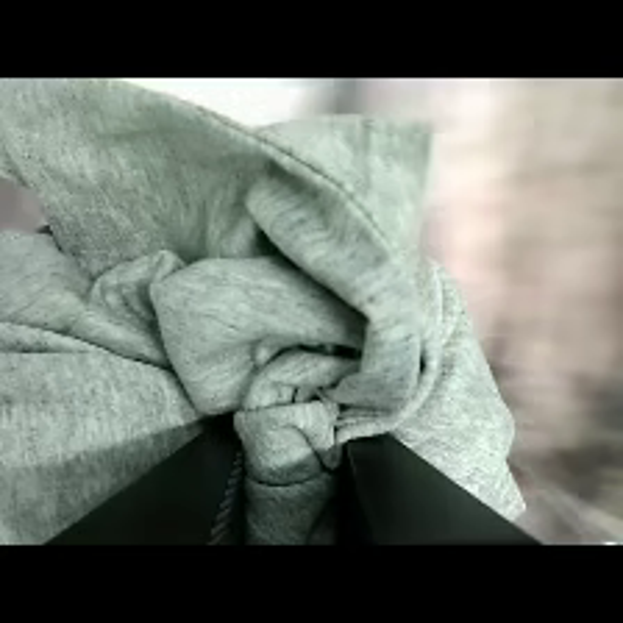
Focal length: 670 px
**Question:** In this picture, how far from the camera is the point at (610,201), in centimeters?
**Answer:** 21.8

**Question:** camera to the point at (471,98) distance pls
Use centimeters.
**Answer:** 20.7

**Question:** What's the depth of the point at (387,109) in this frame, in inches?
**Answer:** 8.2

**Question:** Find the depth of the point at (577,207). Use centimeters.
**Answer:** 21.8

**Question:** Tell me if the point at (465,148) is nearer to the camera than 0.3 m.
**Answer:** Yes

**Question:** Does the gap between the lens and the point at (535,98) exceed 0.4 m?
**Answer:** No

